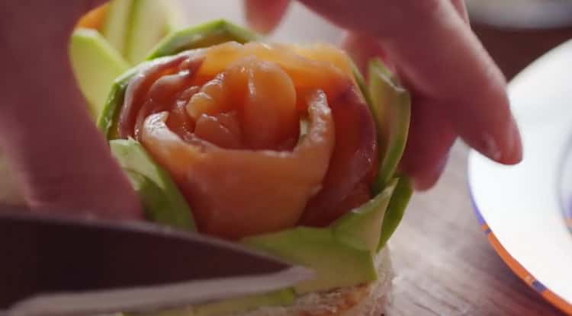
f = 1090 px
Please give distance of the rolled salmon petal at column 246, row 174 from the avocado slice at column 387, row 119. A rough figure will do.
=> roughly 4 cm
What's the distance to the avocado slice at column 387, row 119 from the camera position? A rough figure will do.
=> 27 cm, roughly.
